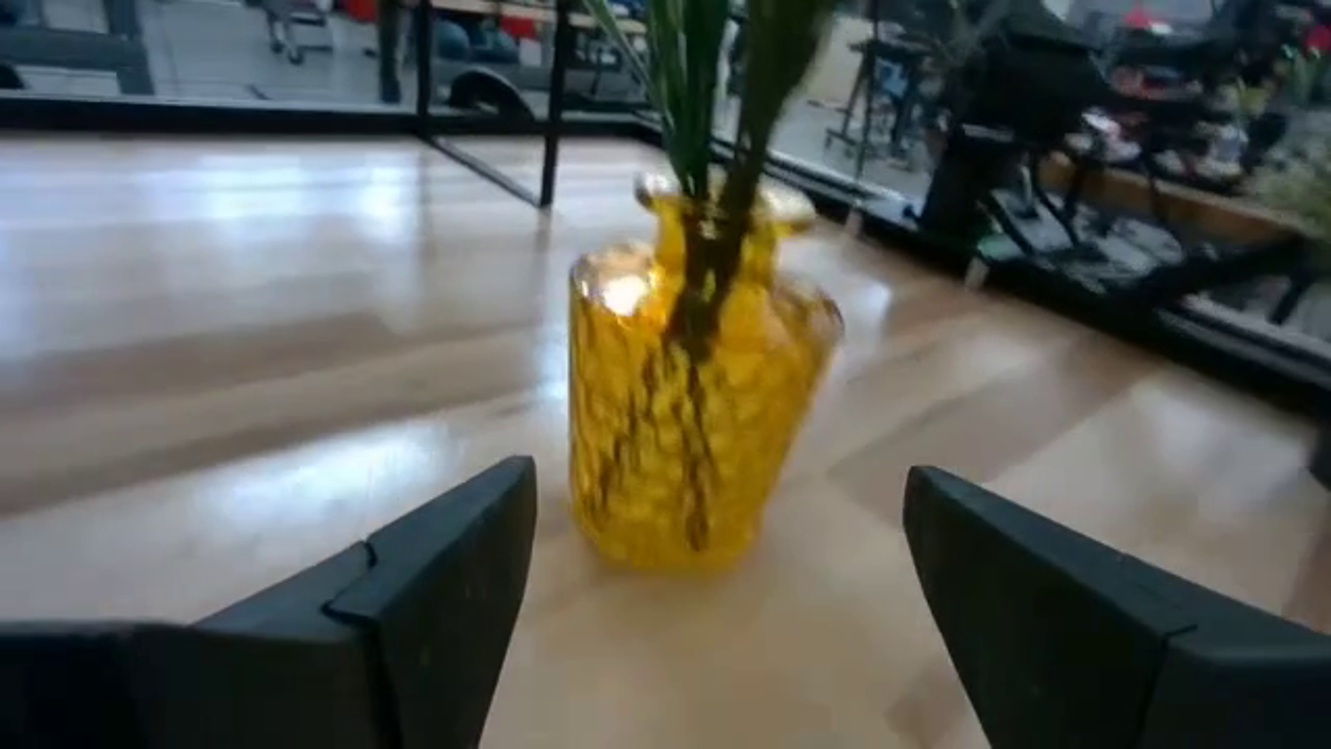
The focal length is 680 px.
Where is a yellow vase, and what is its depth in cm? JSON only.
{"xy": [691, 392], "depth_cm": 16.4}
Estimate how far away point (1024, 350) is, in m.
0.39
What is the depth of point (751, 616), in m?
0.18
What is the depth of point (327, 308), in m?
0.29
